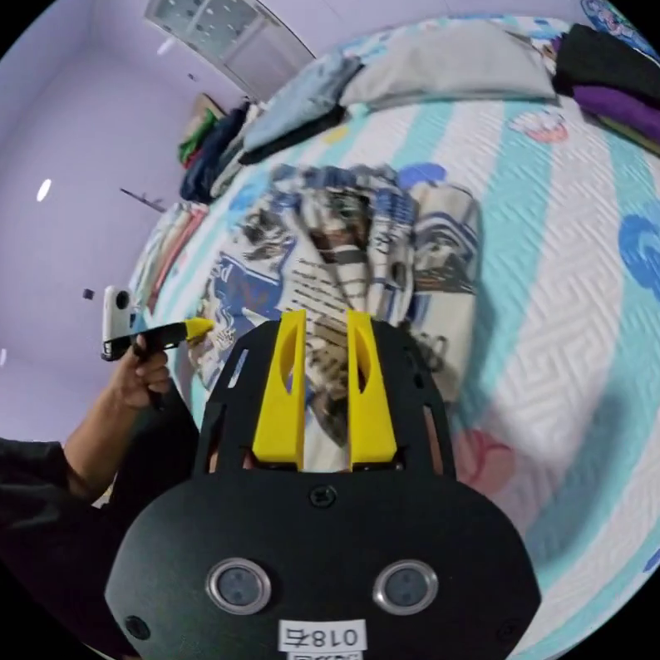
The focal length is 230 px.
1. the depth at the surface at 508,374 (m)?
0.125 meters
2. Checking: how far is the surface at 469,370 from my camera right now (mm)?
141 millimeters
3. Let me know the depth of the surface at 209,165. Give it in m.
0.512 meters
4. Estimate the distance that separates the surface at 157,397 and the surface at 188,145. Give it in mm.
2242 millimeters
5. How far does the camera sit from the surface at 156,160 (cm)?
148.3 centimeters
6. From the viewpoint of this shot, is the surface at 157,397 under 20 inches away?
yes
